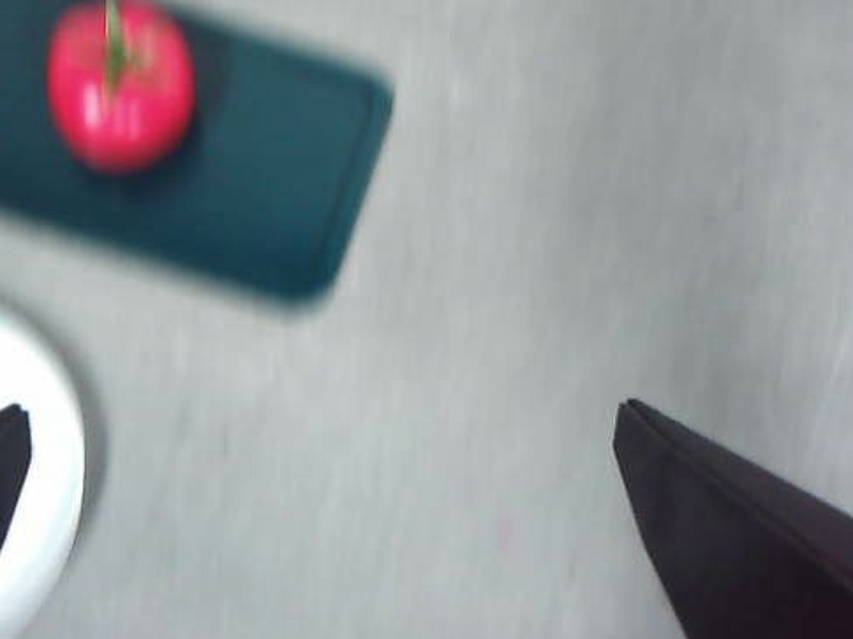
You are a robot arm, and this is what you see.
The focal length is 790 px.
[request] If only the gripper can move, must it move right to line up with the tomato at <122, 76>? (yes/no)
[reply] No.
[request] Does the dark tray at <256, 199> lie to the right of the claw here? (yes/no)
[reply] No.
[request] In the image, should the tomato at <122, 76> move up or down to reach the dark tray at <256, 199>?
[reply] Down.
